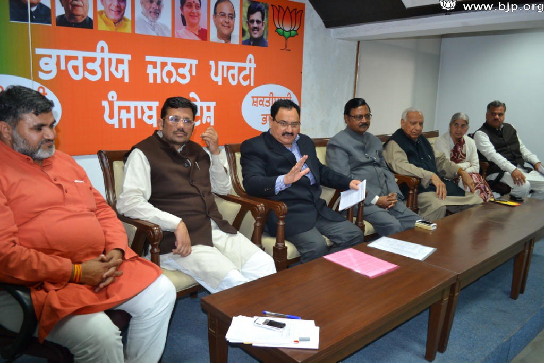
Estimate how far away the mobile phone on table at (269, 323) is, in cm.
144.3
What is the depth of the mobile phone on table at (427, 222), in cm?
262.3
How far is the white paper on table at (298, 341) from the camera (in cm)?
137.0
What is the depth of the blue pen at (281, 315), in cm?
150.6
